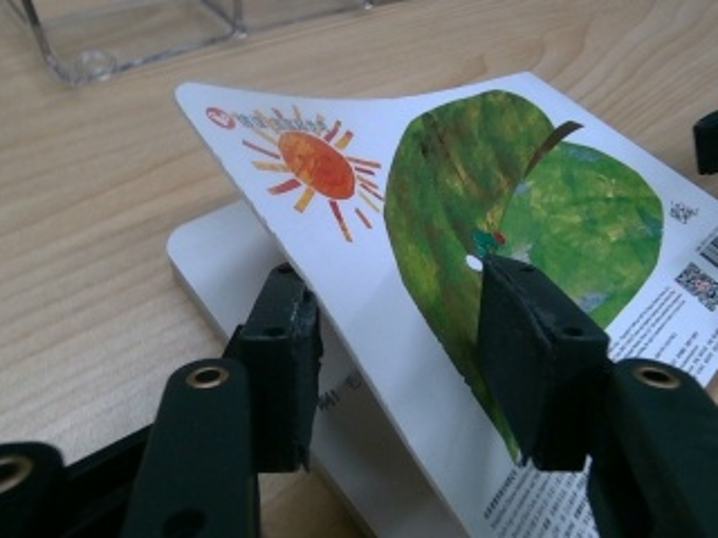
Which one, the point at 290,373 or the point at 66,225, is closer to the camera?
the point at 290,373

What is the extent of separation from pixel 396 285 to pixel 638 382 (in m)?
0.049

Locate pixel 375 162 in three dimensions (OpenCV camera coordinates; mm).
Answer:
(5, -32, 144)

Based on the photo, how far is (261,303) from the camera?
83 millimetres

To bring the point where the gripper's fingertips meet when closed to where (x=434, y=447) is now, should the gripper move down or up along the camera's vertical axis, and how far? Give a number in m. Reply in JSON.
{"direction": "down", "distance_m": 0.024}

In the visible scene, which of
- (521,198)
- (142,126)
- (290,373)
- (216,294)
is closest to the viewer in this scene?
(290,373)

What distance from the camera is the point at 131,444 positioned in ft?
0.212

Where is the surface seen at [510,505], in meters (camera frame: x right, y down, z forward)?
(0.027, 0.042, 0.086)

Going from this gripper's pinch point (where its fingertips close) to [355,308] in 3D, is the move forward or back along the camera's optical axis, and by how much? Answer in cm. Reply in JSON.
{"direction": "back", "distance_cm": 2.0}

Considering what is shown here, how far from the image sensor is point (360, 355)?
8.9 cm

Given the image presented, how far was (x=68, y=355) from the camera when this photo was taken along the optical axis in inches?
5.00

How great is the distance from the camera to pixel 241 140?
0.342 ft

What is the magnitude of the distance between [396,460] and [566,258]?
0.265ft

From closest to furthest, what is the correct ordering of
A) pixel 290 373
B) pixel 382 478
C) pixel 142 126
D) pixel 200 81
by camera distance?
pixel 290 373 → pixel 382 478 → pixel 142 126 → pixel 200 81

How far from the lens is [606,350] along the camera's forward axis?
7.1 cm

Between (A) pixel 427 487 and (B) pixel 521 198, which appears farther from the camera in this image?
(B) pixel 521 198

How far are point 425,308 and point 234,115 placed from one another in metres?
0.061

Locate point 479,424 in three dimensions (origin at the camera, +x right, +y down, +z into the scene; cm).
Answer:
(2.3, 3.0, 9.3)

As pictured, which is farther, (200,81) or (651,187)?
(200,81)

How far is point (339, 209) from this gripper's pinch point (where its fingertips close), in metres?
0.025

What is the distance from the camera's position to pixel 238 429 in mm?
58

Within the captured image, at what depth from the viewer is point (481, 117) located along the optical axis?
18.3 centimetres

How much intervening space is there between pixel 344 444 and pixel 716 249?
0.147 metres

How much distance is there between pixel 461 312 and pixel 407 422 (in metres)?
0.033

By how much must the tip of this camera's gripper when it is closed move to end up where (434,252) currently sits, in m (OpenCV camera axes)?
(0.011, -0.012, 0.009)

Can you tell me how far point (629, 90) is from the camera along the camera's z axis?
0.861 ft
